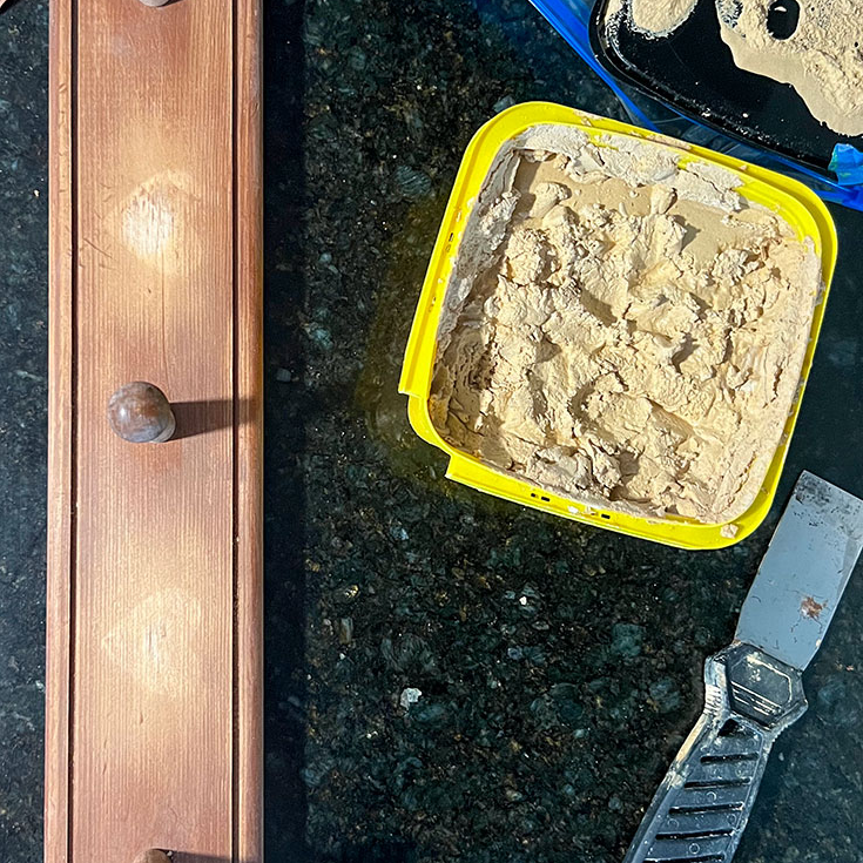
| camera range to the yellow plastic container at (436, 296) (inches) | 20 |
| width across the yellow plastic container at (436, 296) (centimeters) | 17 |
